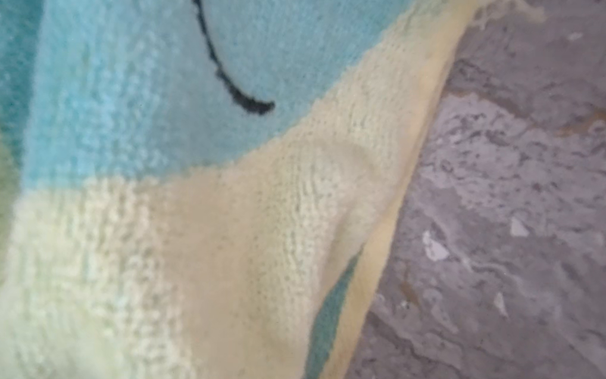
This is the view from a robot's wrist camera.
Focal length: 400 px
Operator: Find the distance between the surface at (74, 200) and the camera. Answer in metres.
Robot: About 0.054 m.
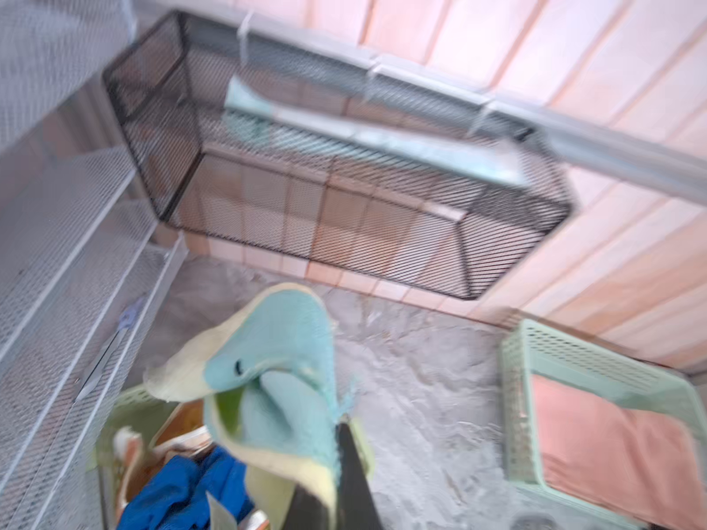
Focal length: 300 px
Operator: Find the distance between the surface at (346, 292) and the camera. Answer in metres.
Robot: About 0.592 m.
